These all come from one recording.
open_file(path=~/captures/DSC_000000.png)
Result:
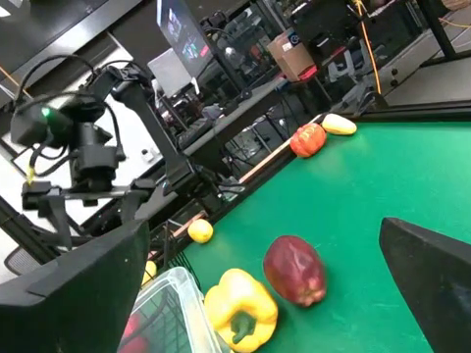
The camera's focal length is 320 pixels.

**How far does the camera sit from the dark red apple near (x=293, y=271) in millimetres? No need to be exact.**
327 millimeters

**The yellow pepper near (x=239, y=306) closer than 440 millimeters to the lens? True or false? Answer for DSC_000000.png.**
true

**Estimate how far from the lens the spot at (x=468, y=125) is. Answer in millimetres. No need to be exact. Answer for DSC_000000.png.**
418 millimeters

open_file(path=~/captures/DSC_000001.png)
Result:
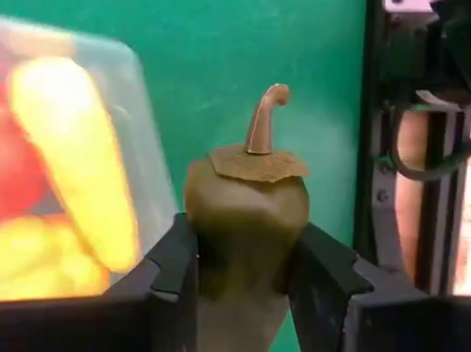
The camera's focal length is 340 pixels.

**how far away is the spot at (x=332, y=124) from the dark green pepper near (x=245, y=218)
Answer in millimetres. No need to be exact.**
196 millimeters

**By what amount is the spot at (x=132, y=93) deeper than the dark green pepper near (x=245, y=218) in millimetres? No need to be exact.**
159 millimeters

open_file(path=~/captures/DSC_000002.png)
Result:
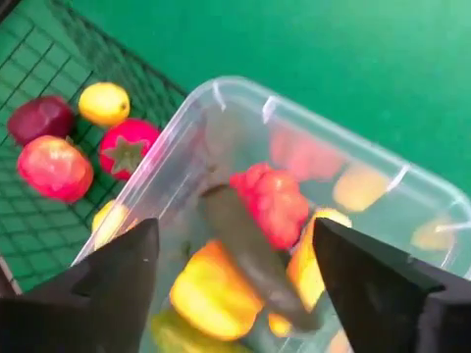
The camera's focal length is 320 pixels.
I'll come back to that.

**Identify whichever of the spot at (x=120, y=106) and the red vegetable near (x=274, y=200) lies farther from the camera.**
the spot at (x=120, y=106)

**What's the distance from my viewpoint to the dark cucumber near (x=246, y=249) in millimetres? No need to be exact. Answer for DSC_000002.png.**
209 millimeters

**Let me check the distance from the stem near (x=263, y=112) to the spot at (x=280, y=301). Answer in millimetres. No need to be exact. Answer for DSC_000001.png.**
53 millimeters

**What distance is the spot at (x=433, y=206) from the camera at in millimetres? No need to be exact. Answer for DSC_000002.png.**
168 millimeters

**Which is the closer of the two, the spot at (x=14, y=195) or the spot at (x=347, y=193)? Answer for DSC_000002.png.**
the spot at (x=347, y=193)

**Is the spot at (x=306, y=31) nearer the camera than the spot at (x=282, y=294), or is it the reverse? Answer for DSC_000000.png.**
the spot at (x=282, y=294)

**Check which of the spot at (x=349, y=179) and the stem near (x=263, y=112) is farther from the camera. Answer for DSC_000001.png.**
the spot at (x=349, y=179)

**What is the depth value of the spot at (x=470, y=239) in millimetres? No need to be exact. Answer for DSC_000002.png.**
160 millimeters

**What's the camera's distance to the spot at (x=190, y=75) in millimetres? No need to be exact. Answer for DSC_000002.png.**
397 millimeters

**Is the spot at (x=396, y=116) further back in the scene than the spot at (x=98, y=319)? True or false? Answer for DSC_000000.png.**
true

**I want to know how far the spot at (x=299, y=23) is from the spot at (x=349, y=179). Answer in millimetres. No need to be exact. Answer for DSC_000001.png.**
122 millimeters

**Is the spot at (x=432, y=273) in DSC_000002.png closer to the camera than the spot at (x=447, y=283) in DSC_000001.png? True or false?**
true

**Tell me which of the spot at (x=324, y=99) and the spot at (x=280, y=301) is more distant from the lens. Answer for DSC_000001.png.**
the spot at (x=324, y=99)

